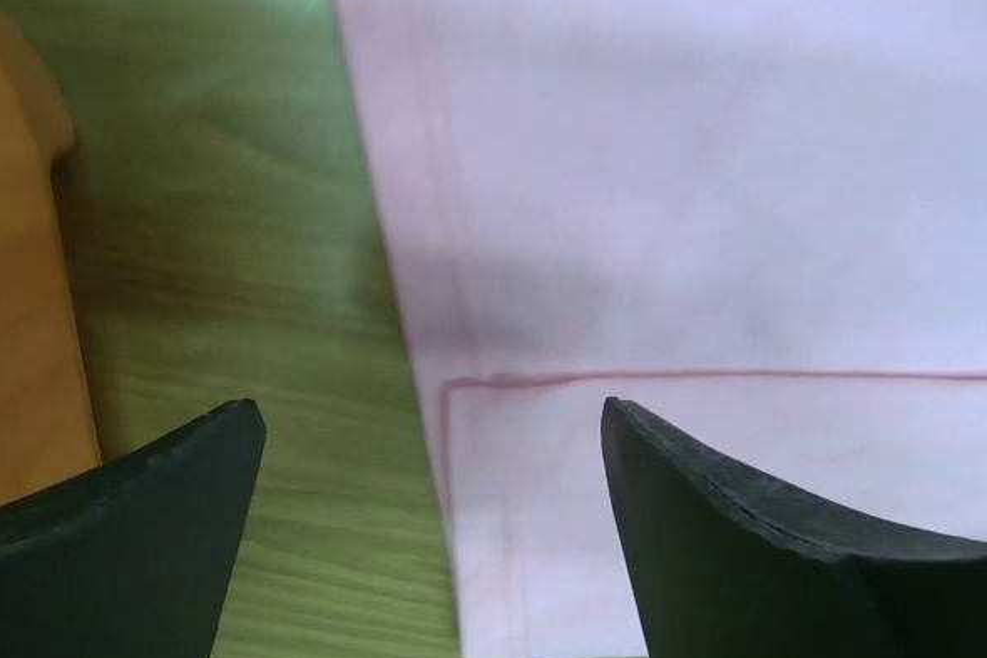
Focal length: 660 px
Would the gripper still be short of the pink cloth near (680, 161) after advancing 8 cm in the direction it points?
A. No
B. Yes
-> A
What lateral offset separates the pink cloth from the gripper's fingertips?
A. left by 6 cm
B. right by 6 cm
-> B
